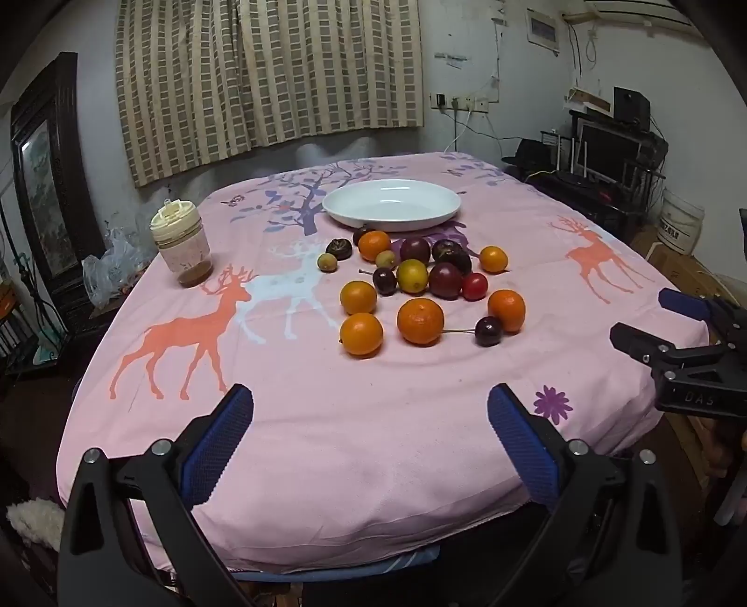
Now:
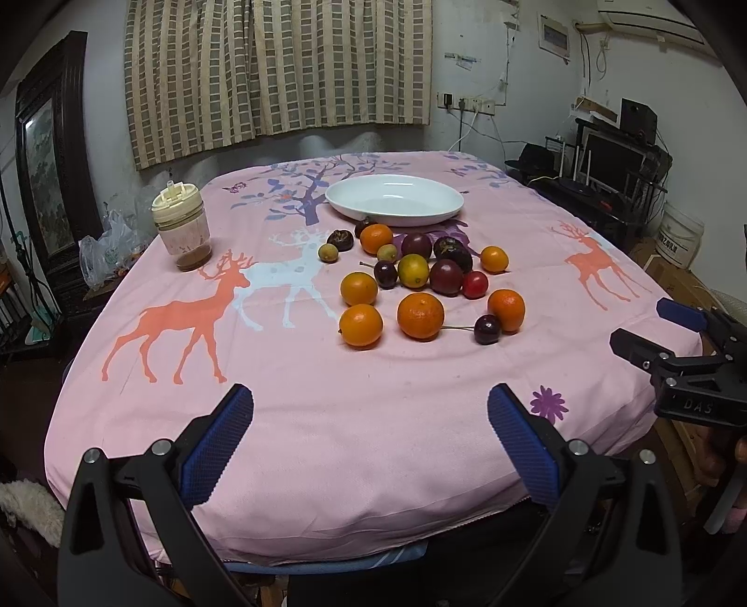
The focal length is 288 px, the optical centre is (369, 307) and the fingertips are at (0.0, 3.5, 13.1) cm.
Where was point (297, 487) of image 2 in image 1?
[303, 496]
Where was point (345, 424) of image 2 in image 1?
[349, 433]
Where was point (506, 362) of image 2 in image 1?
[508, 363]
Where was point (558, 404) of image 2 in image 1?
[562, 403]
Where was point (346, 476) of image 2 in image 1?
[351, 484]
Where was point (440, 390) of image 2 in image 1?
[443, 394]
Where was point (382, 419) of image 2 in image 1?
[385, 427]
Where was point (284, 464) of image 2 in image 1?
[290, 474]
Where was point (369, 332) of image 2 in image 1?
[370, 340]
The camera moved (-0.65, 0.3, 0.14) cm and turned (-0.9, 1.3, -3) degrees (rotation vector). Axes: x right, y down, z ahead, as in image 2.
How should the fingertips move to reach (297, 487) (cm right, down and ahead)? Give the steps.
Same point in image 1: (303, 496)
Lens distortion: too large to triangulate
Estimated depth ≈ 15.6 cm
Right of the camera ≈ -4.7 cm
Down from the camera ≈ 11.7 cm
Offset = (right, down, depth) - fingertips = (-4.7, 11.7, 15.6) - (0.0, 3.5, 13.1) = (-4.7, 8.2, 2.5) cm
Between the fingers? no
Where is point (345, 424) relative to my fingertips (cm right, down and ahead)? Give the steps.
Same point in image 1: (349, 433)
Lens distortion: small
Corrected for the turn = (349, 433) rotated by (0.9, -1.3, 3) degrees = (336, 427)
Shift in x = 336 - 345 = -9 px, too small to triangulate
Estimated depth ≈ 19.4 cm
Right of the camera ≈ -1.7 cm
Down from the camera ≈ 8.4 cm
Offset = (right, down, depth) - fingertips = (-1.7, 8.4, 19.4) - (0.0, 3.5, 13.1) = (-1.7, 4.9, 6.3) cm
Between the fingers? no
